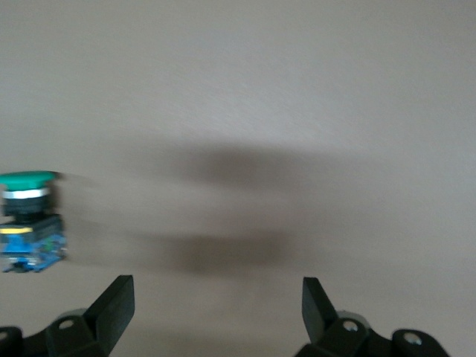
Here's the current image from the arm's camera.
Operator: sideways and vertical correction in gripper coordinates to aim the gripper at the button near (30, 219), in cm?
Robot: left 15.3 cm and up 2.2 cm
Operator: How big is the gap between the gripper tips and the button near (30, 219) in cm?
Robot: 16.7 cm
